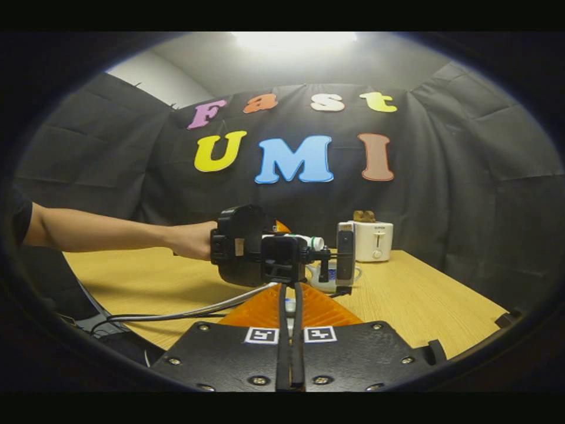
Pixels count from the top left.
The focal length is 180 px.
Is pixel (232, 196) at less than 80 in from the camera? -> Yes.
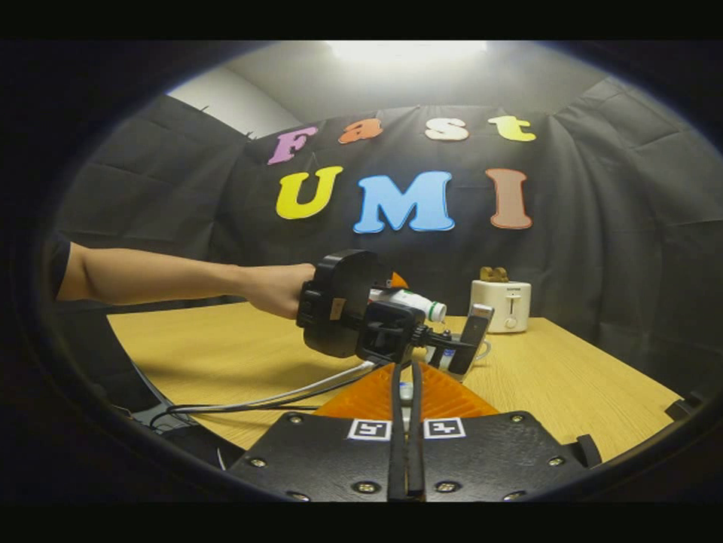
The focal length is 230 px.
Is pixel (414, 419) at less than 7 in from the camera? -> Yes.
